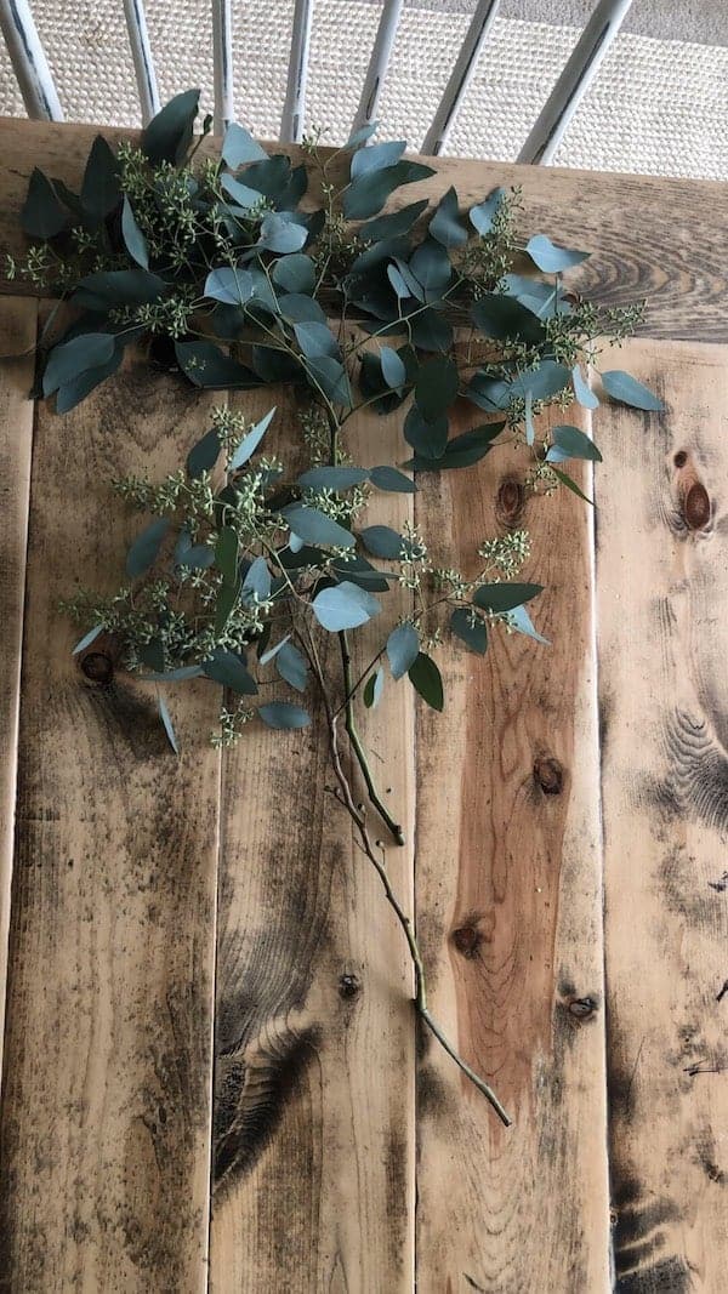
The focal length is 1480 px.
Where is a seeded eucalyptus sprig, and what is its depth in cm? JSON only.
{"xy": [342, 347], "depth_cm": 109.7}
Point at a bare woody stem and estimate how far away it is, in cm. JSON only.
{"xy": [393, 900], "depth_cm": 106.5}
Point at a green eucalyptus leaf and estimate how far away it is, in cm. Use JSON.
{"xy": [380, 188], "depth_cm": 106.5}
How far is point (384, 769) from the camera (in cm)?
109.7
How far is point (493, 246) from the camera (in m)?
1.09
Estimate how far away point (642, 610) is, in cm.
114.6
